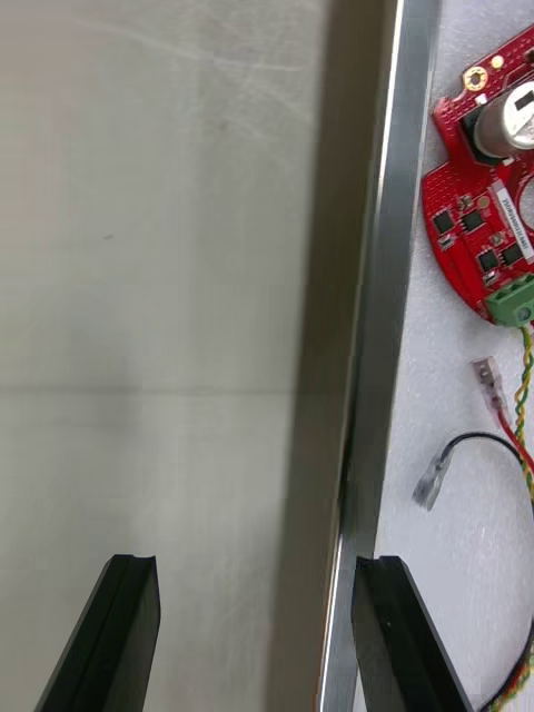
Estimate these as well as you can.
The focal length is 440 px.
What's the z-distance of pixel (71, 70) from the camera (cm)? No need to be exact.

11

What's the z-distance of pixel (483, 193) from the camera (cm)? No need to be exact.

14

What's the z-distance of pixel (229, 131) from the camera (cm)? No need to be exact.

12

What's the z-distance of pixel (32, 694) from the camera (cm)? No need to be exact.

14

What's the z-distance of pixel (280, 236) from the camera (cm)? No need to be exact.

13

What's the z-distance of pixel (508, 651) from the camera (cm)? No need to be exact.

18

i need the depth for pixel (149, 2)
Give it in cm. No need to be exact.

11

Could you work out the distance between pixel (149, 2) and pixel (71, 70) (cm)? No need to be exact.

3

